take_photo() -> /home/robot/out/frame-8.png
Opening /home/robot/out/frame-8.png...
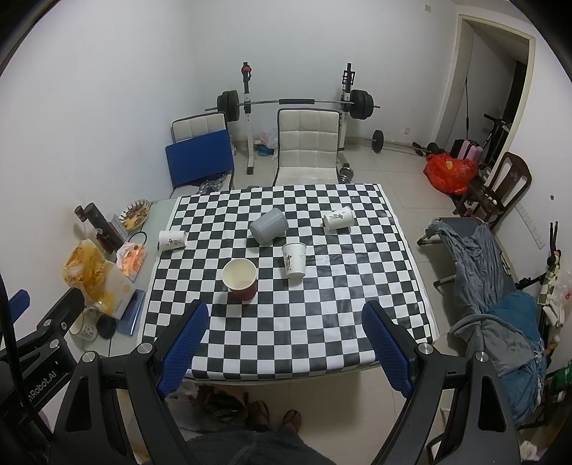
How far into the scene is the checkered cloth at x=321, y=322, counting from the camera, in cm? 56.6
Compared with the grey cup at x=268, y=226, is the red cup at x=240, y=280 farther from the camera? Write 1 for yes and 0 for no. 0
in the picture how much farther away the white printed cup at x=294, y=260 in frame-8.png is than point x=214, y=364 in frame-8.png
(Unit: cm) 12.3
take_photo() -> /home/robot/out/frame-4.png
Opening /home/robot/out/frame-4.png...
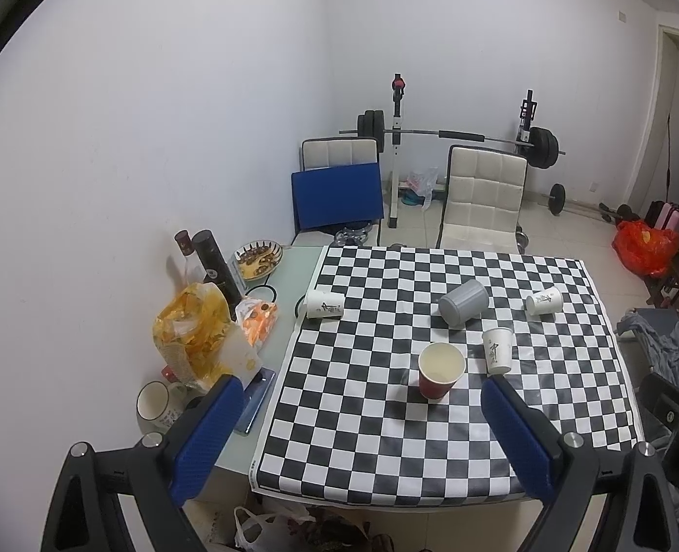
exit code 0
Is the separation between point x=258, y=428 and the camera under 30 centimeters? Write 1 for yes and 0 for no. 0
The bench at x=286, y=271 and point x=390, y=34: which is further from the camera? point x=390, y=34
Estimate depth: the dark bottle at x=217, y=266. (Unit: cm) 66.9
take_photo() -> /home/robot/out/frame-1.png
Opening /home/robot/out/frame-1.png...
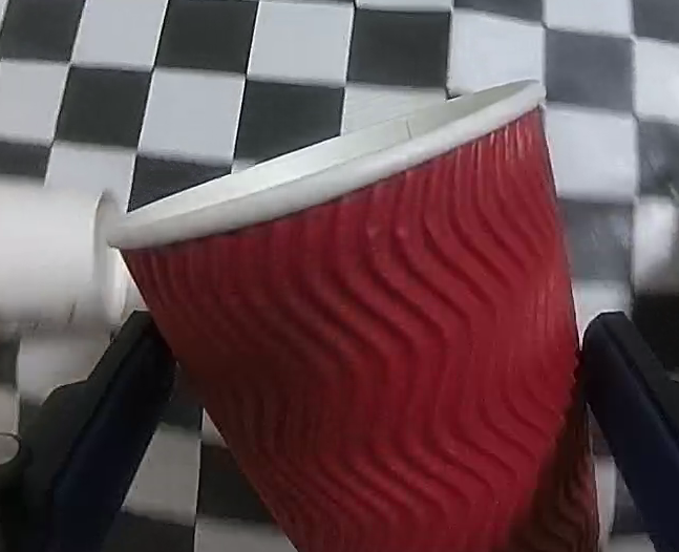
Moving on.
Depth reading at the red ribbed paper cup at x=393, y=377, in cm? 8.6
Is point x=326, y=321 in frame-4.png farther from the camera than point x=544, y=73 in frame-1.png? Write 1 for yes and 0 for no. 1
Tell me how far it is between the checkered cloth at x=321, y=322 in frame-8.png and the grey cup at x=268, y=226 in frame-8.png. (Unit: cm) 32.5
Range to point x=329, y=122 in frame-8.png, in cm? 125.8
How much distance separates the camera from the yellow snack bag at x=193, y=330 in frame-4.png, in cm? 45.1
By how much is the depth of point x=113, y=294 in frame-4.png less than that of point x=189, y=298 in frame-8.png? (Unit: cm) 12.9
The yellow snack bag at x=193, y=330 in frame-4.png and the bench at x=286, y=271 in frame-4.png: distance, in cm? 46.9
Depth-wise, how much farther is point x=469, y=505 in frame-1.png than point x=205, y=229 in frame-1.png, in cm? 2.1
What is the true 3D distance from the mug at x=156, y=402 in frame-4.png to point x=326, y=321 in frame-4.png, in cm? 45.8
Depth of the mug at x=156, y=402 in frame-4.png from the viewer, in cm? 52.1
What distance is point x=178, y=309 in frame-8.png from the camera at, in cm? 58.5
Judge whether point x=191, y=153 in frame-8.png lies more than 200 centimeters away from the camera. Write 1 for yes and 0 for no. 0
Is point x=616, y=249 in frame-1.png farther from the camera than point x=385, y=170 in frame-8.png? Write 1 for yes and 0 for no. 0
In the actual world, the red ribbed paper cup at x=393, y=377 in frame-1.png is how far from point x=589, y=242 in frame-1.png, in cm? 20.6
